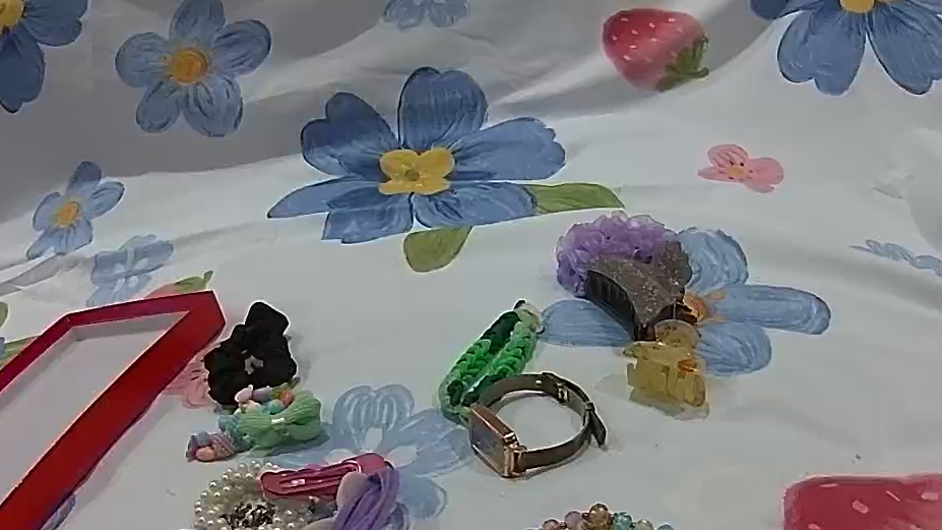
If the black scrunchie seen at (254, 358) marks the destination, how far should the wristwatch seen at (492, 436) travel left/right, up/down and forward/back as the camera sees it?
145mm to the left, then 35mm up, then 87mm forward
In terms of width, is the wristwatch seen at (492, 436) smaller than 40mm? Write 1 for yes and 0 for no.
0
